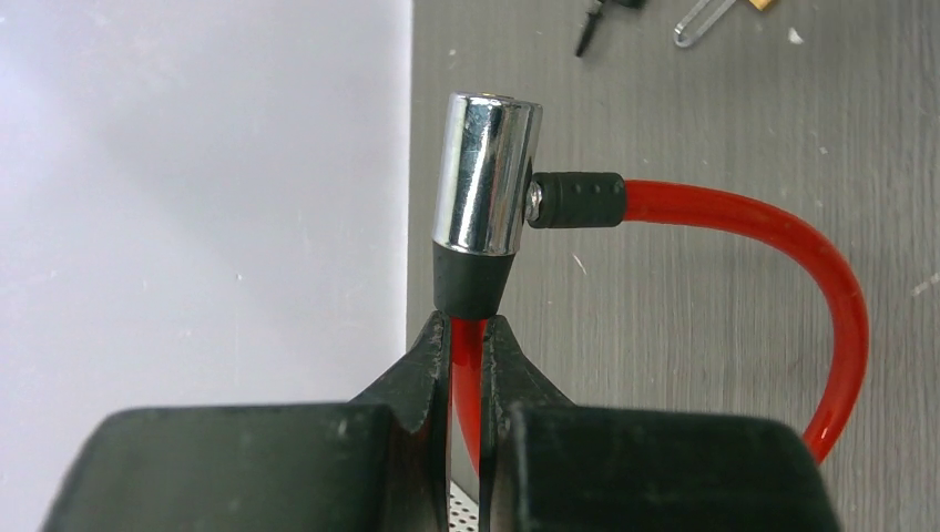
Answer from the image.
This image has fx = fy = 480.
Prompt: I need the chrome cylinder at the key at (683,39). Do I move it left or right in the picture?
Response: right

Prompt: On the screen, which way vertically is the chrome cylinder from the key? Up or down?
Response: down

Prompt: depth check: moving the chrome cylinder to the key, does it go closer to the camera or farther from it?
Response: farther

